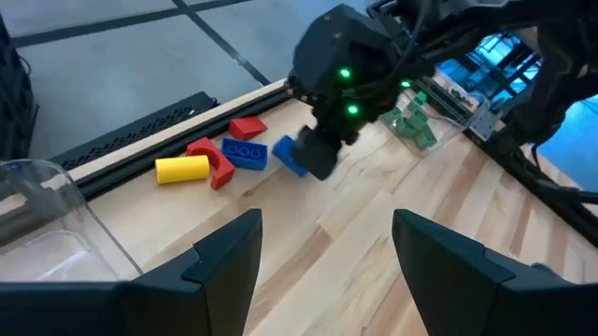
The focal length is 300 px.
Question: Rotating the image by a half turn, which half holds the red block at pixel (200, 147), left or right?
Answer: Right.

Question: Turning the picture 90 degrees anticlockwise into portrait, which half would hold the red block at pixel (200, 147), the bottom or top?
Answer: Bottom.

